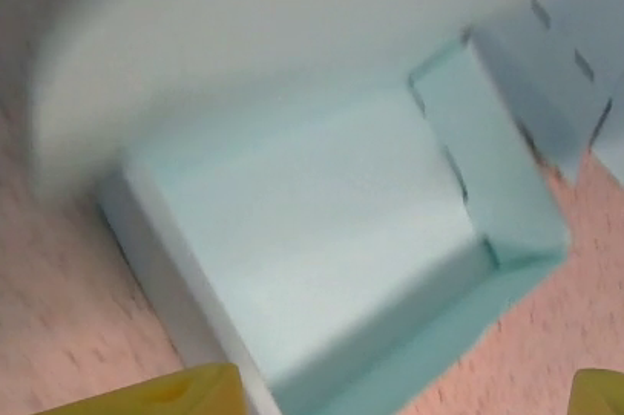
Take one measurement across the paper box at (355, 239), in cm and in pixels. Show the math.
Physical size ~ 15.4 cm
Edge pixels: (173, 341), (525, 145)
Apparent size = sqrt((525 - 173)**2 + (341 - 145)**2) = 403 px
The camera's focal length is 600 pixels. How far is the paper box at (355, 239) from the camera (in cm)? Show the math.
Depth = focal length * physical size / apparent size = 600 * 15.4 / 403 = 22.9 cm
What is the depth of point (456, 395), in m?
0.251
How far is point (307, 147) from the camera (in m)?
0.242
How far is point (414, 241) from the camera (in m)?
0.259
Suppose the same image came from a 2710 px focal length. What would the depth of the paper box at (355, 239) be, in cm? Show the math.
Depth = focal length * physical size / apparent size = 2710 * 15.4 / 403 = 103.6 cm
